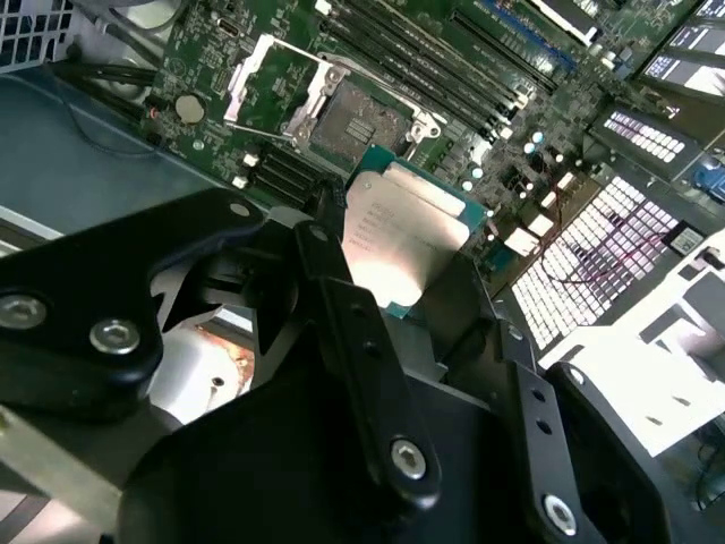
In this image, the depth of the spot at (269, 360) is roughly ten centimetres.
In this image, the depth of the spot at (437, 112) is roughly thirty-three centimetres.
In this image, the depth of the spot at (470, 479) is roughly seven centimetres.
